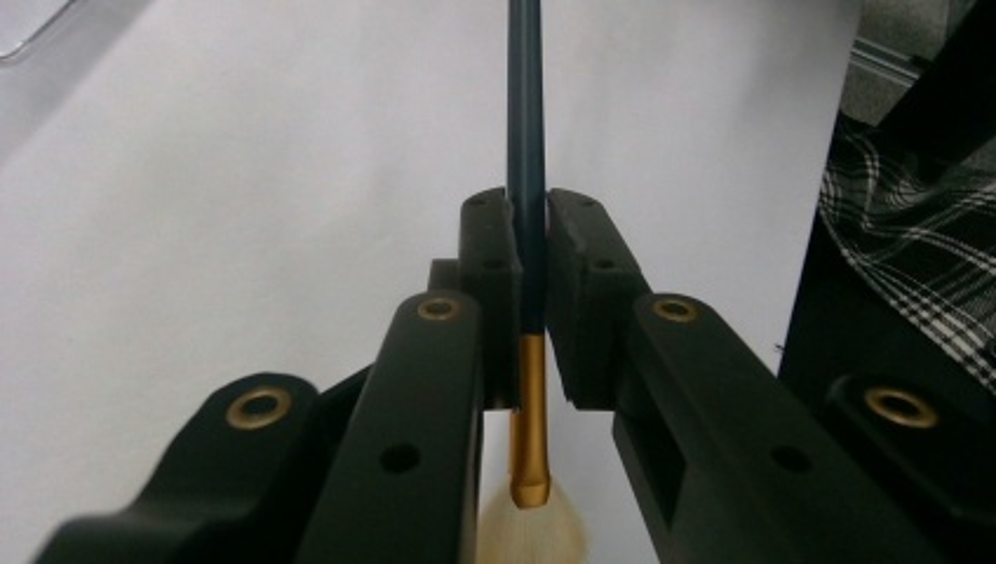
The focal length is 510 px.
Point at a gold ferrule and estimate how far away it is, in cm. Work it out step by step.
Location: (527, 445)
Edge pixels: (529, 334), (529, 506)
Apparent size = 506 - 334 = 172 px
Physical size ≈ 3.4 cm
Depth = focal length · physical size / apparent size = 510 · 3.4 / 172 = 10.1 cm
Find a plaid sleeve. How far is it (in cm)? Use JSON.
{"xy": [910, 229], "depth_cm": 23.7}
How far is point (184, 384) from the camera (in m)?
0.16
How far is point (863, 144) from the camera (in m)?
0.28
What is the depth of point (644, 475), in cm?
7.7
